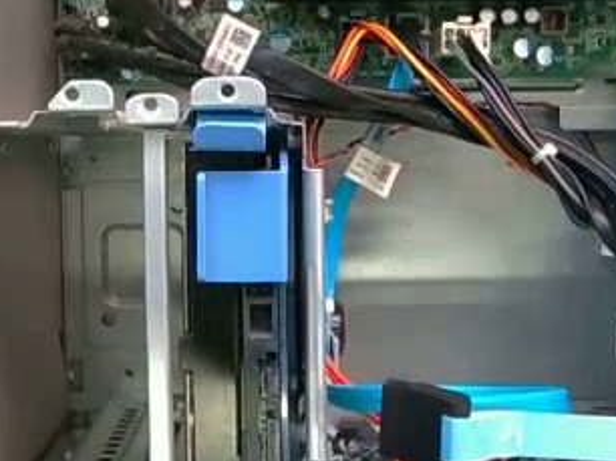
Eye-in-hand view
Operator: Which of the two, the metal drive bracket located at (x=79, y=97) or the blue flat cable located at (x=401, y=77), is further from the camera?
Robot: blue flat cable
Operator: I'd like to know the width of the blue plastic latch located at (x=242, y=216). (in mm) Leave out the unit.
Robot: 21
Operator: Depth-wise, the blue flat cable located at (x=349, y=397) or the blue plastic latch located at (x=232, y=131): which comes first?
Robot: blue plastic latch
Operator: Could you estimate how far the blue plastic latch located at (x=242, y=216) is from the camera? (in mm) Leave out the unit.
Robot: 188
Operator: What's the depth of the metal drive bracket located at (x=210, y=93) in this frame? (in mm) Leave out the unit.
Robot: 185
